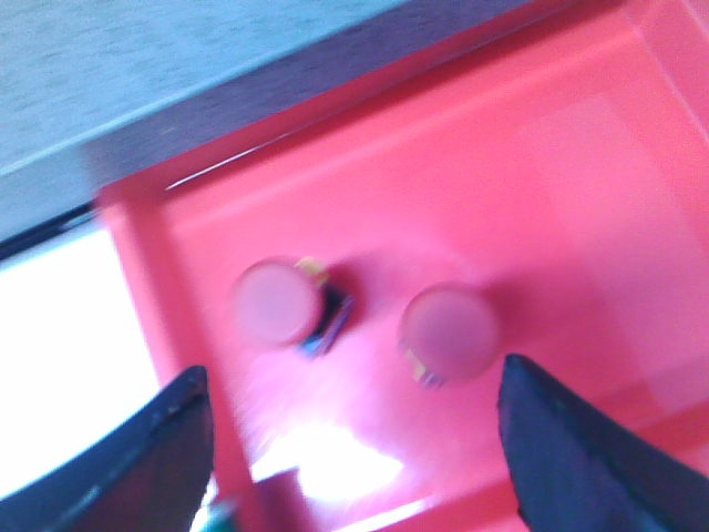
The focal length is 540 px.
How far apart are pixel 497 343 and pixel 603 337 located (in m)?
0.09

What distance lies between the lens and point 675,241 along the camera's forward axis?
0.26 m

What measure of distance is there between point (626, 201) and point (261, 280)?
18.2 cm

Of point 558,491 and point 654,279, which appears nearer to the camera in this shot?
point 558,491

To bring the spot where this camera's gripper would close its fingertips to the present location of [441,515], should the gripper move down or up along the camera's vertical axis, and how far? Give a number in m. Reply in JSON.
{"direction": "down", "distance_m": 0.087}

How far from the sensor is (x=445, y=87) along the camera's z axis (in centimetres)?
29.3

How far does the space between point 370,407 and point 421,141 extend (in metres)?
0.14

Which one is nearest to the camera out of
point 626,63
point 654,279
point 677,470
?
point 677,470

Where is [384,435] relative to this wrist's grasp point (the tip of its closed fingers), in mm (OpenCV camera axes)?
(12, 57, 149)

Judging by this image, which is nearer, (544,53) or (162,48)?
(162,48)

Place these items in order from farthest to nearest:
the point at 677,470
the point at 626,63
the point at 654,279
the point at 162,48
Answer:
the point at 626,63, the point at 654,279, the point at 162,48, the point at 677,470

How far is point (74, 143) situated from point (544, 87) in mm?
226

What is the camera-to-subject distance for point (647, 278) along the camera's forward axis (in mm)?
259

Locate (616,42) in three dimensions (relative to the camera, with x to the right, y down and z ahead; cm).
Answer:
(13.5, -11.1, 28.7)

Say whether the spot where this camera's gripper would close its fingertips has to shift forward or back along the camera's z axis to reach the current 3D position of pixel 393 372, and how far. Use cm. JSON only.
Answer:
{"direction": "forward", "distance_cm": 15.4}

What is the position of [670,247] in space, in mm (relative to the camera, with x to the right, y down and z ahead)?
(149, -3, 261)

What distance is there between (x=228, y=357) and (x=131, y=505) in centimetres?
21.3

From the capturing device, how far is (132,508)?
7.7cm

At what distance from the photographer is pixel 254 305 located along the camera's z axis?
21.1cm

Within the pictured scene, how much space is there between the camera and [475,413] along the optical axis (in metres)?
0.26

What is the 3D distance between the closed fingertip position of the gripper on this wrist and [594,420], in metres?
0.05

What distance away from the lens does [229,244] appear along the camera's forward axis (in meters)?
0.30

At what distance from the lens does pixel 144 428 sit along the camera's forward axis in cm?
8.7

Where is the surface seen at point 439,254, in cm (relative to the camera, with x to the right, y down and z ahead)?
(4.1, 0.0, 27.7)

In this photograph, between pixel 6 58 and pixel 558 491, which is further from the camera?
pixel 6 58

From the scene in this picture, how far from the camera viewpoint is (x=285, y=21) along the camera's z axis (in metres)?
0.21

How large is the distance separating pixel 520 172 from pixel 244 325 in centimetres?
16.0
